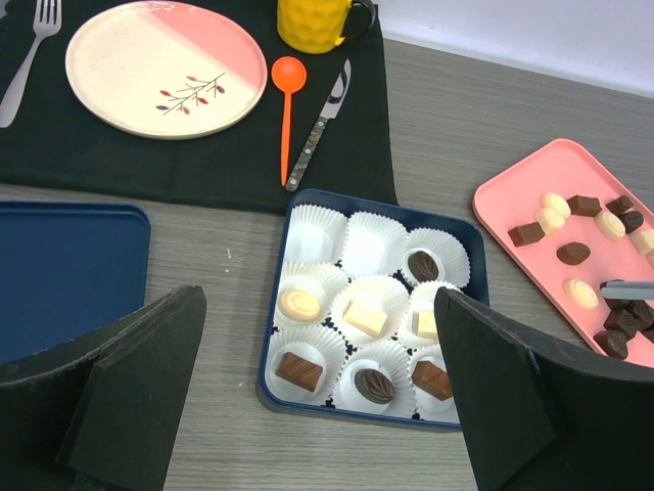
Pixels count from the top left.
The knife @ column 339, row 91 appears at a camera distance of 19.2 inches.
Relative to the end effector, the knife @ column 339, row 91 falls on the right.
